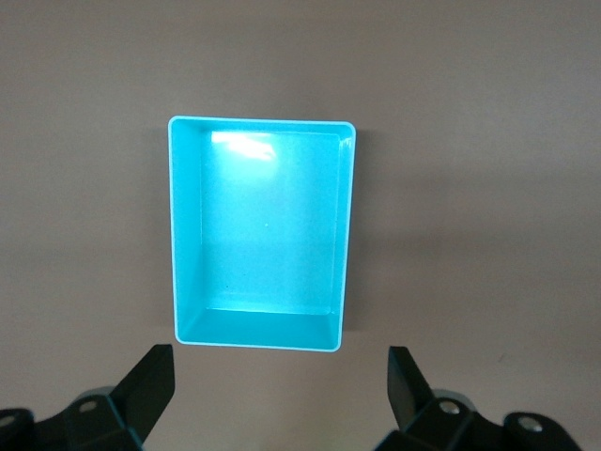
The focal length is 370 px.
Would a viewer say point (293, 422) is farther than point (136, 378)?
Yes

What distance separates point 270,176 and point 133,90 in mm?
248

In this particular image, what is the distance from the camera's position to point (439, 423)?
10.0cm

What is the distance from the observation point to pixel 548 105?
1.793 feet

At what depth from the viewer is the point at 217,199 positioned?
589 mm

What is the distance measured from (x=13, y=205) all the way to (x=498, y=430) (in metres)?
0.737

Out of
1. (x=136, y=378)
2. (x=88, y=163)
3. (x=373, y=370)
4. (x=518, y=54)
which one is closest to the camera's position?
(x=136, y=378)

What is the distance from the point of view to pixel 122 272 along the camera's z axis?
24.37 inches

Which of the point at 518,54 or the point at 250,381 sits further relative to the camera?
the point at 250,381

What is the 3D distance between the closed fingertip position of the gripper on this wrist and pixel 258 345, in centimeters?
38.4

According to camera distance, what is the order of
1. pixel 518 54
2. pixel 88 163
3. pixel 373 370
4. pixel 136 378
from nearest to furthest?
pixel 136 378
pixel 518 54
pixel 88 163
pixel 373 370

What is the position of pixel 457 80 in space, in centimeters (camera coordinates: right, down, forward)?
(23.2, -22.4, 54.3)

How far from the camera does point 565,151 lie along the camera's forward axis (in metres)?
0.559

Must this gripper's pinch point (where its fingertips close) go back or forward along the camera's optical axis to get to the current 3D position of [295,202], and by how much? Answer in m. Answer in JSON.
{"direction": "forward", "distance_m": 0.423}

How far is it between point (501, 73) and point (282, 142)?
345 mm

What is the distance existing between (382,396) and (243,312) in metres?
0.296

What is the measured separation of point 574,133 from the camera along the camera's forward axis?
55.4 centimetres

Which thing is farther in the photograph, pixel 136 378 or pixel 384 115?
pixel 384 115

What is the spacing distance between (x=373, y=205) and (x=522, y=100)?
273mm

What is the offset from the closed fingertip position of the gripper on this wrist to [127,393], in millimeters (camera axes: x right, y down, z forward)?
(-46, -10, -48)

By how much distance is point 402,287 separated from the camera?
0.612 metres

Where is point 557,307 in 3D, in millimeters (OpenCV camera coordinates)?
(431, 133, 613)

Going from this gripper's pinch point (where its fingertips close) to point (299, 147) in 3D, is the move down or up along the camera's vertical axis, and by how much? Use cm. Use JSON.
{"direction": "up", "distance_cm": 19.0}

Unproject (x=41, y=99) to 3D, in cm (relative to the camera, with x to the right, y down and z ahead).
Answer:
(-40.8, -20.3, 56.3)

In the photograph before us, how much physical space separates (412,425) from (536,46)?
2.039ft

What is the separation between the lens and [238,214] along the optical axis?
59.3cm

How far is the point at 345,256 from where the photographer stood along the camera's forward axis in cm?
50.1
